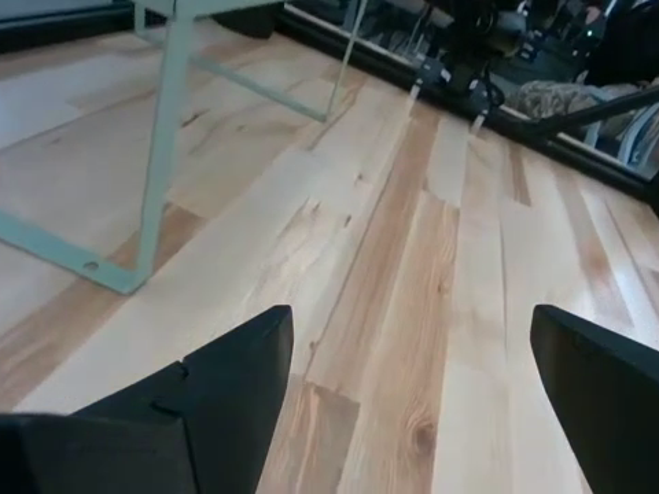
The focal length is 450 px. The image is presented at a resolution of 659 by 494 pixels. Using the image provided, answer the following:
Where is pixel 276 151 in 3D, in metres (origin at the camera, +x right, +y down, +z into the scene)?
(-0.047, -0.086, 0.408)

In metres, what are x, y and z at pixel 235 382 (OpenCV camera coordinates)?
(-0.015, 0.022, 0.075)

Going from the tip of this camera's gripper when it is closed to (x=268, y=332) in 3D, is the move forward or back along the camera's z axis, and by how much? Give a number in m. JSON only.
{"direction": "back", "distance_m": 0.019}

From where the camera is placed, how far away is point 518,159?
59.5 cm

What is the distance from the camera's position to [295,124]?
461 millimetres

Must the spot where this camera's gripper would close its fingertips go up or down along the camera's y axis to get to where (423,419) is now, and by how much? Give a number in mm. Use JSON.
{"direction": "down", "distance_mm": 75}

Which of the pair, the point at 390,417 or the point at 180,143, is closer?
the point at 390,417

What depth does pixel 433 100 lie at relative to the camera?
0.663m

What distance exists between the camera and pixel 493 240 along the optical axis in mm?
404

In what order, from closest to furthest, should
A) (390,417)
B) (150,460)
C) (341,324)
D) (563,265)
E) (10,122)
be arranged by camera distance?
(150,460)
(390,417)
(341,324)
(10,122)
(563,265)

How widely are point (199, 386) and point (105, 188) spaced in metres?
0.275

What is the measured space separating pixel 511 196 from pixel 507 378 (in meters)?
0.273

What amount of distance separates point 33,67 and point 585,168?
27.37 inches

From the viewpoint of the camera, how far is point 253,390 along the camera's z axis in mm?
82

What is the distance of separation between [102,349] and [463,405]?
0.193m

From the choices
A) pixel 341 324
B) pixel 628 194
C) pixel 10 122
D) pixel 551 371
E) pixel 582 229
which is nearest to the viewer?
pixel 551 371

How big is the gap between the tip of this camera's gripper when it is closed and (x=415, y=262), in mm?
240

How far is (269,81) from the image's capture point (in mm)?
523

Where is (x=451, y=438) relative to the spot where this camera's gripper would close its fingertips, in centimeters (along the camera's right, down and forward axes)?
(4.5, 8.4, 12.7)

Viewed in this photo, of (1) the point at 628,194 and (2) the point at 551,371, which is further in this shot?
(1) the point at 628,194

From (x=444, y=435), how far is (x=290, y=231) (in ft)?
0.567

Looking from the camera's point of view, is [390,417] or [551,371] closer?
[551,371]

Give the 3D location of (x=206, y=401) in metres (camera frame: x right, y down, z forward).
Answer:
(-0.017, 0.022, 0.065)

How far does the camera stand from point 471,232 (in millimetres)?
403

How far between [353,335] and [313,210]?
122mm

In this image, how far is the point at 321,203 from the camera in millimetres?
367

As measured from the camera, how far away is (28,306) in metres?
0.226
